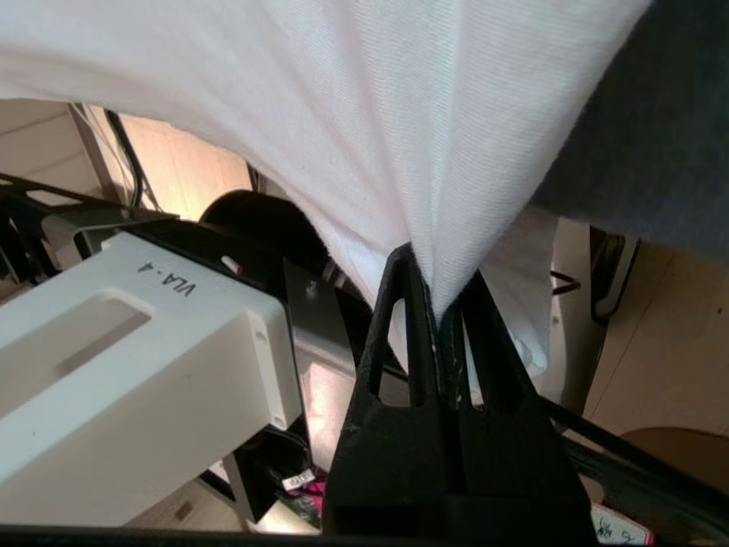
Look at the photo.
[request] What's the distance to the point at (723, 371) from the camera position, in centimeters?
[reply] 79.2 centimeters
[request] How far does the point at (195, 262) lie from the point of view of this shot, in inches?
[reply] 15.7 inches
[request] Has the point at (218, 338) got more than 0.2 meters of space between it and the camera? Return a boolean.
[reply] true
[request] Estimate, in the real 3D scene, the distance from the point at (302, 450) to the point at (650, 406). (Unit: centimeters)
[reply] 77.7 centimeters
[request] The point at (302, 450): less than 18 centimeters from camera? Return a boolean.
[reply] false
